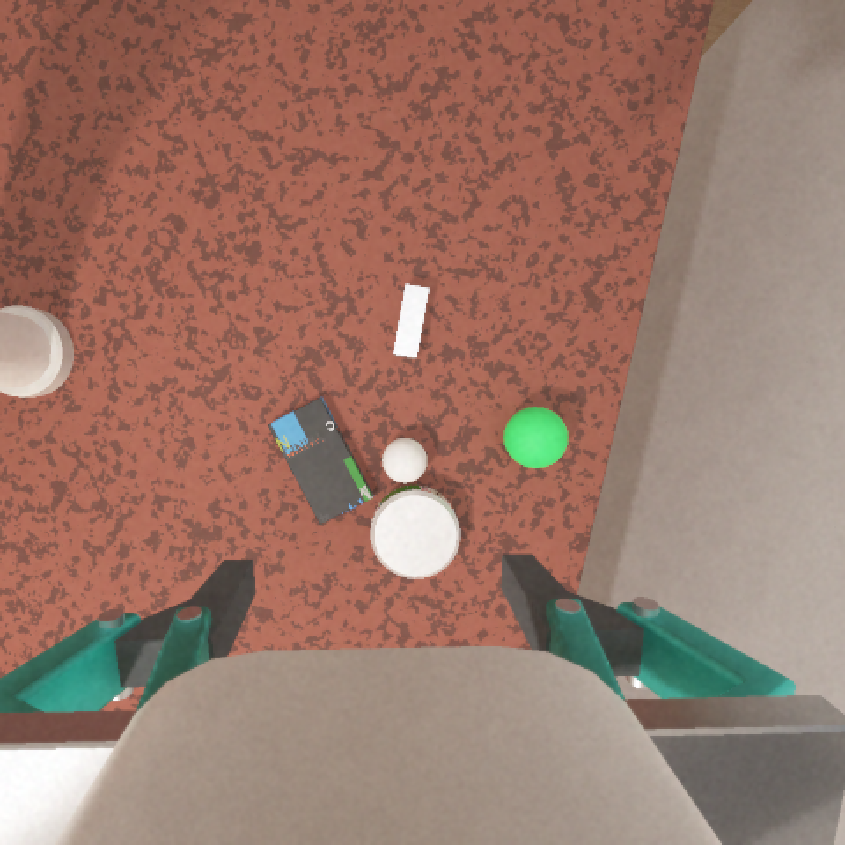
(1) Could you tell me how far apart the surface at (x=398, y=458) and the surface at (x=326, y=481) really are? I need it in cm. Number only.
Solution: 8.0
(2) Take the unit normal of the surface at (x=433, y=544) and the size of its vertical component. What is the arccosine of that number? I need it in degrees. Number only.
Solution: 0
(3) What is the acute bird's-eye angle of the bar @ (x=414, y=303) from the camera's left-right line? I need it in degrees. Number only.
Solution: 80
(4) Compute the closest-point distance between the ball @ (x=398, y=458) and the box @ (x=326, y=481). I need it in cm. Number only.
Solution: 2.4
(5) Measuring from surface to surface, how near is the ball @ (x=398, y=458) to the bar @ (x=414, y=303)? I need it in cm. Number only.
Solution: 7.7
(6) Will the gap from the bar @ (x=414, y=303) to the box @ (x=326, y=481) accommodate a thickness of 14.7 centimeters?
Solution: nope
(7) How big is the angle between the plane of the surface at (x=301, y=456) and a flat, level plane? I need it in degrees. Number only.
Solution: 0
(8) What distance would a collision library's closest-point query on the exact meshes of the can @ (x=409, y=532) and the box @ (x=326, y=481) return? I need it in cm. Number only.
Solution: 0.9
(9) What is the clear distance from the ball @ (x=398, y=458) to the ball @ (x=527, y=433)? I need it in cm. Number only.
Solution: 7.4
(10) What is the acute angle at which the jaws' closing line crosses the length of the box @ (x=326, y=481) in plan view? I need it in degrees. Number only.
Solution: 64
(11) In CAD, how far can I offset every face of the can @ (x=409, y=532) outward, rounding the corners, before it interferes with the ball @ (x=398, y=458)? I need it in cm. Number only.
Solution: 0.6
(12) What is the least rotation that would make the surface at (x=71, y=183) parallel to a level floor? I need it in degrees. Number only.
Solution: 0
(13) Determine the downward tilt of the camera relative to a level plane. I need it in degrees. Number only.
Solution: 86
